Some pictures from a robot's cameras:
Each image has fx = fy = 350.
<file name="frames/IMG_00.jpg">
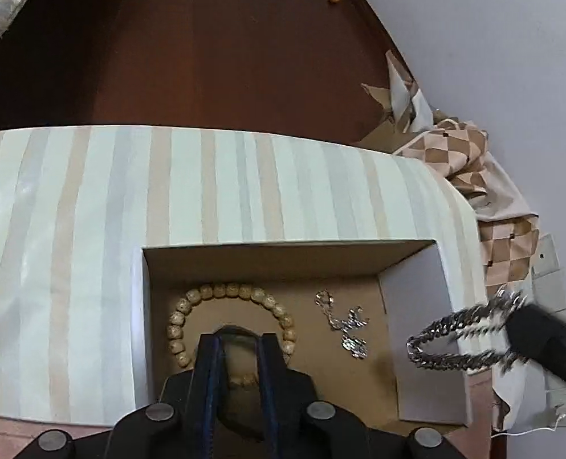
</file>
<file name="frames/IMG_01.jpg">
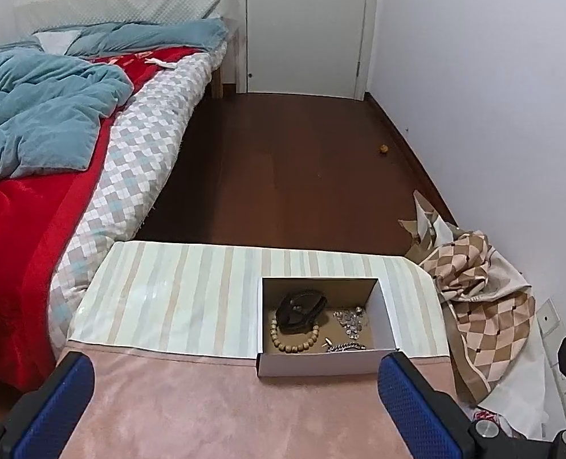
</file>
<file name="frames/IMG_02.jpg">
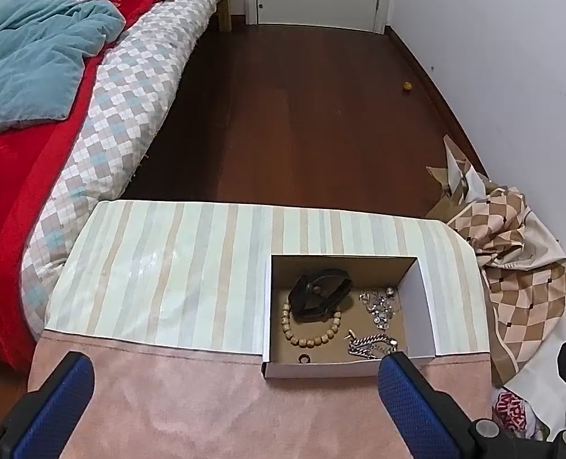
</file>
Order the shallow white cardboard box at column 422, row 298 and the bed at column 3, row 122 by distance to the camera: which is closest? Looks like the shallow white cardboard box.
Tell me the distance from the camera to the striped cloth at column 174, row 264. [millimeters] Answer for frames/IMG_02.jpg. It's 444 mm away.
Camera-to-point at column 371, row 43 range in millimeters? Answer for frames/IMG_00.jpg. Looks like 1279 mm.
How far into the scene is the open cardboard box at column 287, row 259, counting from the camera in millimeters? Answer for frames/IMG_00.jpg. 195 mm.
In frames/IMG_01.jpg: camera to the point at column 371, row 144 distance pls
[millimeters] 1963 mm.
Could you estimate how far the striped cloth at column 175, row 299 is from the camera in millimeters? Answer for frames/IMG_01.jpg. Roughly 525 mm.
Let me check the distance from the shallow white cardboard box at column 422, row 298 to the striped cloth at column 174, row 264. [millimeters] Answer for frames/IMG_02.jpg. They're about 314 mm apart.
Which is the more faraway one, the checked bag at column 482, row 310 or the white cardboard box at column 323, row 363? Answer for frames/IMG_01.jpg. That would be the checked bag.
